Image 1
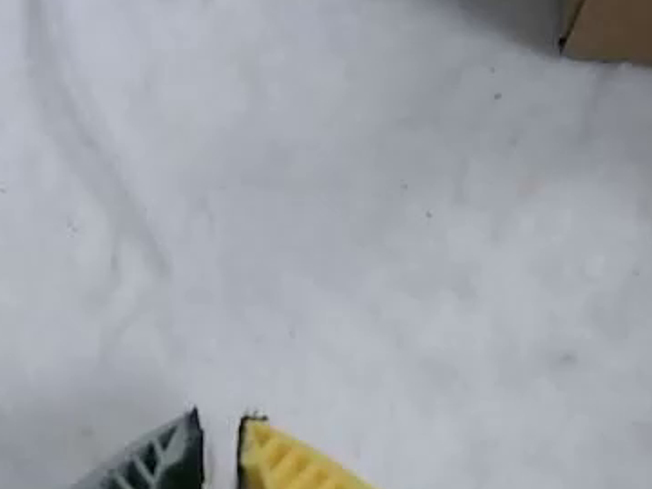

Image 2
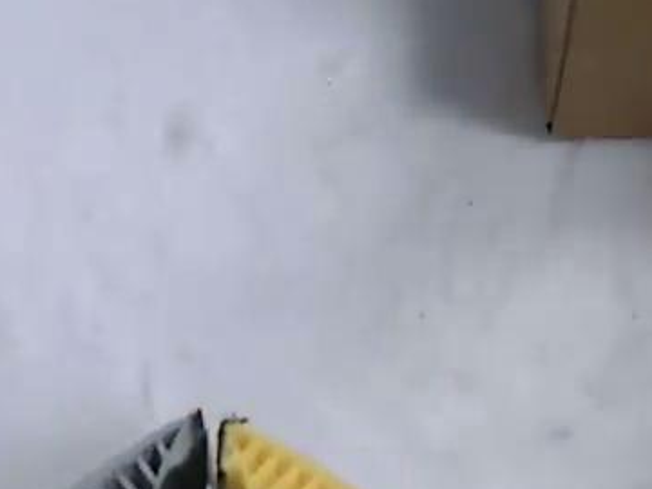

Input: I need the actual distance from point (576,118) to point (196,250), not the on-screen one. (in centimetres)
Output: 10.5
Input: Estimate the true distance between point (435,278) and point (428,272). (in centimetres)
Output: 0.2
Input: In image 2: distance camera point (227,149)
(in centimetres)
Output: 23.5
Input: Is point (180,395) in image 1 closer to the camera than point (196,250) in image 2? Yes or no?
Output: Yes.
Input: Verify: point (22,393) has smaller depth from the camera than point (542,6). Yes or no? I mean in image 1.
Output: Yes.
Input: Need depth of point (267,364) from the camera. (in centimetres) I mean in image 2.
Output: 20.2
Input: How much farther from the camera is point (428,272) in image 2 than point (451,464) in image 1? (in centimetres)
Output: 2.9
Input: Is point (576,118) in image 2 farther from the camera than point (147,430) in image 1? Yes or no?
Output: Yes.
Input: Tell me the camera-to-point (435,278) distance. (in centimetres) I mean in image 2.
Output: 21.3
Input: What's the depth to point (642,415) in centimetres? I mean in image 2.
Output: 19.1
